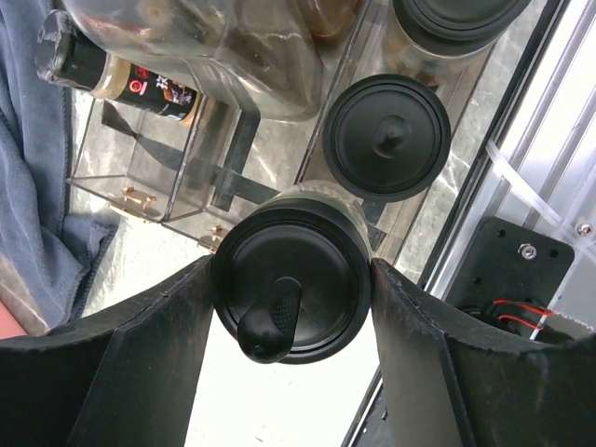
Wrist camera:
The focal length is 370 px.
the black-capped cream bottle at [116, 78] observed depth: 222 mm
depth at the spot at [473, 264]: 280 mm
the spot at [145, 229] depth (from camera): 330 mm
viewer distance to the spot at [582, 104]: 258 mm
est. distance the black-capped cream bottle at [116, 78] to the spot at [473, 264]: 278 mm
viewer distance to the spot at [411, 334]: 88 mm
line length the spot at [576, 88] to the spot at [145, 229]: 360 mm
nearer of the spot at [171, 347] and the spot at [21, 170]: The spot at [171, 347]
